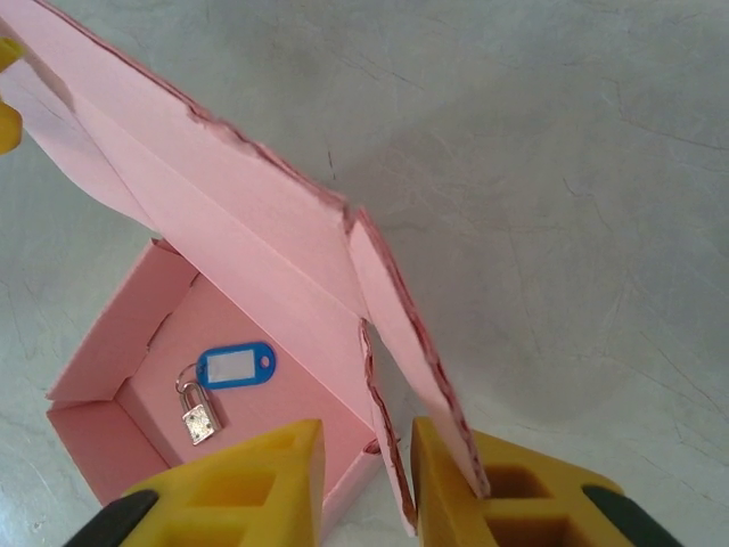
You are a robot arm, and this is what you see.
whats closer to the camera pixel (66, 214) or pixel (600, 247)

pixel (600, 247)

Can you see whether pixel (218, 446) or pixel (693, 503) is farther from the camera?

pixel (218, 446)

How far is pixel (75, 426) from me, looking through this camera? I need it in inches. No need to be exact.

9

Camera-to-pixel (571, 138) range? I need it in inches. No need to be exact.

8

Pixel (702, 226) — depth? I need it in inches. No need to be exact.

7

